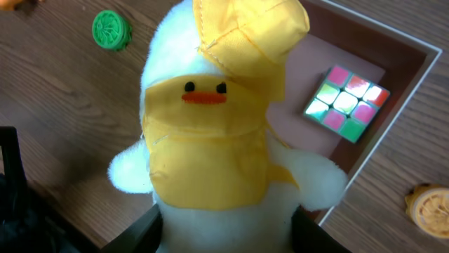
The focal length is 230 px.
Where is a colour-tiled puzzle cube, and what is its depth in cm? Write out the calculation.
Position in the image: (349, 98)
Edge pixels: (319, 87), (372, 117)
Size in the image = sqrt((372 - 319)**2 + (117 - 87)**2) = 61 px
Physical size ~ 5.5 cm
Depth = focal length * physical size / size in the image = 230 * 5.5 / 61 = 20.7 cm
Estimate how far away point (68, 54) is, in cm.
37.1
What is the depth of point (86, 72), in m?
0.36
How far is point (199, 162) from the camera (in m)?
0.07
